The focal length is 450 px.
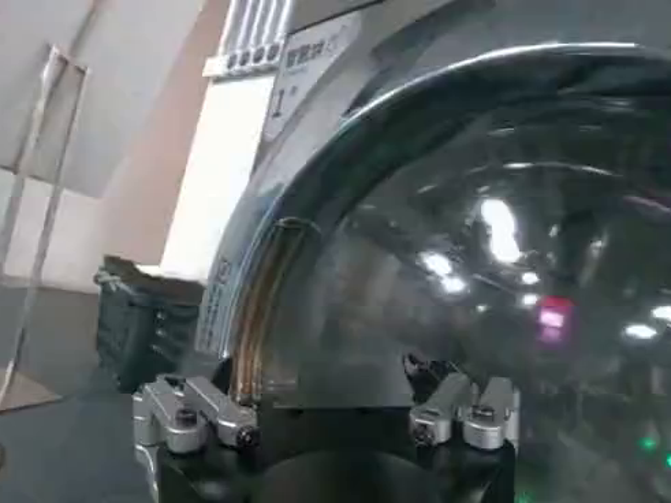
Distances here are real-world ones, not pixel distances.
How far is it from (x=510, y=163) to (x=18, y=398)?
4.840 feet

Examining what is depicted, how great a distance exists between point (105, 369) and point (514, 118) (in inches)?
68.65

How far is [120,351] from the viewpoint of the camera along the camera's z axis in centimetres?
154.6

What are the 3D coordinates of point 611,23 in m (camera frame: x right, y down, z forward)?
(0.151, -0.125, 0.261)

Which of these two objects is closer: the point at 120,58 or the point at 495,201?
the point at 495,201

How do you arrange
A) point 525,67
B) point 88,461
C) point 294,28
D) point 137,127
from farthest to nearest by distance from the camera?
point 137,127 > point 88,461 > point 294,28 > point 525,67

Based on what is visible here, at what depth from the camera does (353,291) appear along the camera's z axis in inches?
16.73

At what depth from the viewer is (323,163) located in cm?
39.4

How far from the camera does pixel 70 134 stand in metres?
1.29

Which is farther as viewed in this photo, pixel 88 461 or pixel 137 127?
pixel 137 127

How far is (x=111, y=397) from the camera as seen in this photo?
56.91 inches

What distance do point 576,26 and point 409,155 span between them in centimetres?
13.8

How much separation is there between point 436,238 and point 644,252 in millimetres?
138

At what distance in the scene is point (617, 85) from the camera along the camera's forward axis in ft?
0.88

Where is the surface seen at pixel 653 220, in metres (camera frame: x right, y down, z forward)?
(0.186, -0.018, 0.279)

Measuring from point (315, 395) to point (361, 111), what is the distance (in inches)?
10.44

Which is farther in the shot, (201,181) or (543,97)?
(201,181)

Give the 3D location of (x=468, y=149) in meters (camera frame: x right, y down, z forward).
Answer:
(0.098, -0.076, 0.347)

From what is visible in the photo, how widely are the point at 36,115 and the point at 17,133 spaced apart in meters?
0.08

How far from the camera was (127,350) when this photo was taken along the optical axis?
4.983 ft

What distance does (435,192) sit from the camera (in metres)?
0.37

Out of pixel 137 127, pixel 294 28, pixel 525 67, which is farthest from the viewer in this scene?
pixel 137 127

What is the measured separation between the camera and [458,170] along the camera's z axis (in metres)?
0.35
